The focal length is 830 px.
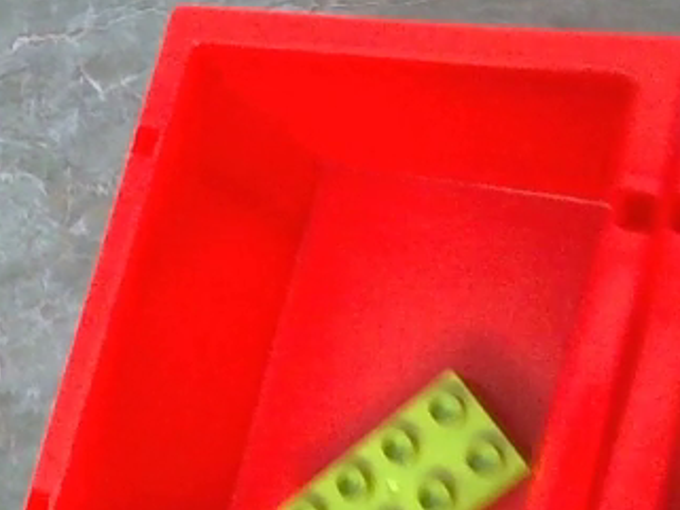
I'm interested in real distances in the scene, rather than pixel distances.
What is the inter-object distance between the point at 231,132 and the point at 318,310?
64mm

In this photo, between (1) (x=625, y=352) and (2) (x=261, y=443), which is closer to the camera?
(1) (x=625, y=352)

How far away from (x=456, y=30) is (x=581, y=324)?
0.067 meters

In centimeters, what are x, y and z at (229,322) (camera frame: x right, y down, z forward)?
(-3.1, 2.0, 23.6)

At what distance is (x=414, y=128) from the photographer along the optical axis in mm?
217

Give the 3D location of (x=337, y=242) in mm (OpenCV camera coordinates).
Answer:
(-1, -4, 259)

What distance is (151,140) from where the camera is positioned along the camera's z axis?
19.8cm

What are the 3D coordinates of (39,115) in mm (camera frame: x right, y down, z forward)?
(-115, -53, 322)

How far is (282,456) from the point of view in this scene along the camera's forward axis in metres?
0.247

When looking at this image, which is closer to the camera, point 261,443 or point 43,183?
point 261,443

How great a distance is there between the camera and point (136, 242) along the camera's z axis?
0.194 m

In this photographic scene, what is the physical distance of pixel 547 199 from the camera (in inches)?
9.35

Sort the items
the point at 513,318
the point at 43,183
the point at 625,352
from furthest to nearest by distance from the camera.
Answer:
1. the point at 43,183
2. the point at 513,318
3. the point at 625,352

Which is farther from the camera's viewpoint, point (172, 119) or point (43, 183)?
point (43, 183)

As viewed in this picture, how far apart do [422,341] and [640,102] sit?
10.4cm

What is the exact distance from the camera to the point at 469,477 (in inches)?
8.14

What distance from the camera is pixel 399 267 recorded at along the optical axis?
0.818 feet

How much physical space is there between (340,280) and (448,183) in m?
0.044

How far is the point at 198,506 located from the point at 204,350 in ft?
0.155

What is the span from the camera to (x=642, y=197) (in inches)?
6.00

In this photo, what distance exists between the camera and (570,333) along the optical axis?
0.226 m

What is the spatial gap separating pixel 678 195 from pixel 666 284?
0.016 m

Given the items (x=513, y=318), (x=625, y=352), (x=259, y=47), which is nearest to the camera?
(x=625, y=352)
